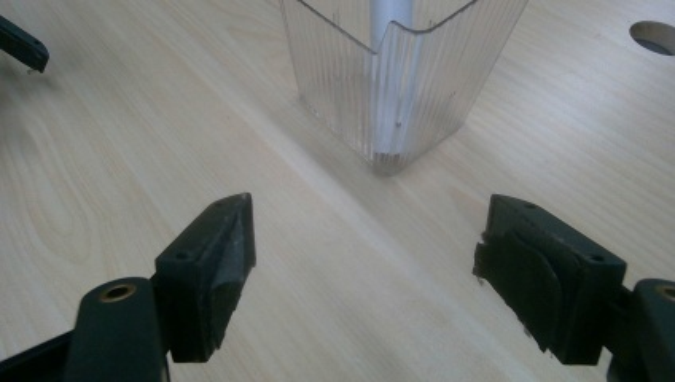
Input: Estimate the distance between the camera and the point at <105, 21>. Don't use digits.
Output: thirty-one centimetres
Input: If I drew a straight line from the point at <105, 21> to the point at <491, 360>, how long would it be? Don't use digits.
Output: forty centimetres
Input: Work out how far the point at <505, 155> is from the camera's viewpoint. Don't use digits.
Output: twenty-three centimetres
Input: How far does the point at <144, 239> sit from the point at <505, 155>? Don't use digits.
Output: twenty-four centimetres
